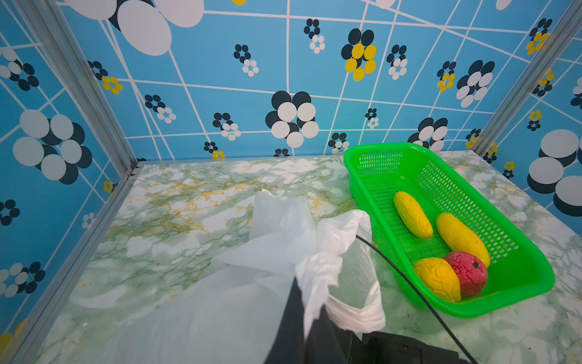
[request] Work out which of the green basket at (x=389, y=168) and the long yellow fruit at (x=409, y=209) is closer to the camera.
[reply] The long yellow fruit.
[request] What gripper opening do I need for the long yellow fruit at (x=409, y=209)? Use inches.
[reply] Around 1.9 in across.
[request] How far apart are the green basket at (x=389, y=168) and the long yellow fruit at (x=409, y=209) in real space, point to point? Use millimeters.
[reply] Looks like 153 mm.
